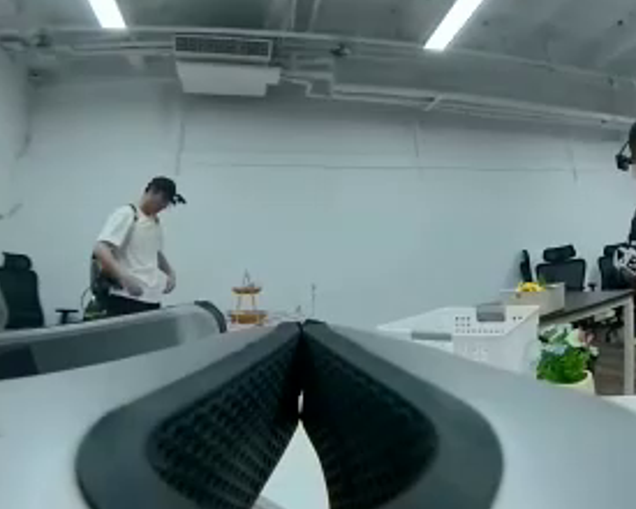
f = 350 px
Can you tell how far the point at column 181, row 264 is from the camera?
1) 316 cm 2) 73 cm 3) 119 cm 4) 194 cm
Answer:
1
Can you tell how far the point at column 225, row 61 is from the camera?
1) 459 cm 2) 1503 cm 3) 254 cm 4) 831 cm
Answer:
3
Can you tell how far the point at column 614, row 33 is from the camera?
1) 310 cm 2) 2902 cm 3) 653 cm 4) 1376 cm
Answer:
1
Can you tell how far the point at column 595, row 5 is from the camera?
1) 102 cm 2) 262 cm 3) 164 cm
Answer:
2
